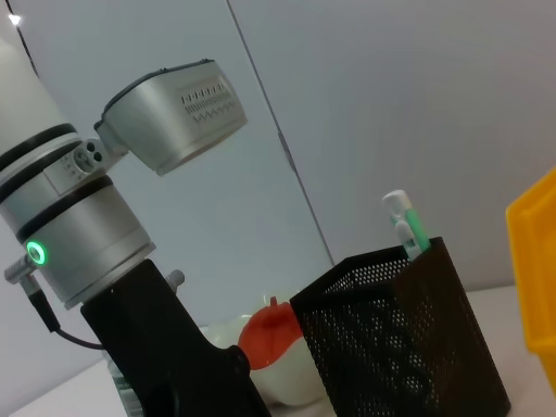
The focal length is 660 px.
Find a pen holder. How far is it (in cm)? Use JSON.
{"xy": [389, 325], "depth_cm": 35.2}
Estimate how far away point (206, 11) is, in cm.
77.0
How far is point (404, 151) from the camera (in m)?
0.646
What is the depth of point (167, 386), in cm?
34.8
